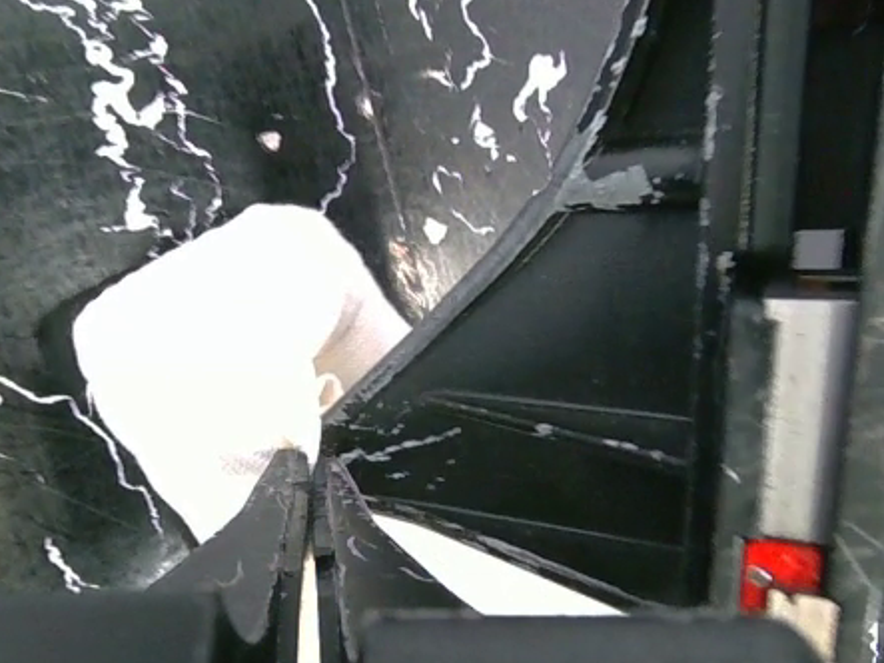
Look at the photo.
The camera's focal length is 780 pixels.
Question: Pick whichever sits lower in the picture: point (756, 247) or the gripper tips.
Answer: the gripper tips

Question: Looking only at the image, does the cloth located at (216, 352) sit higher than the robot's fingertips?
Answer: yes

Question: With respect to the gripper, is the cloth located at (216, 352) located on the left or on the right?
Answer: left

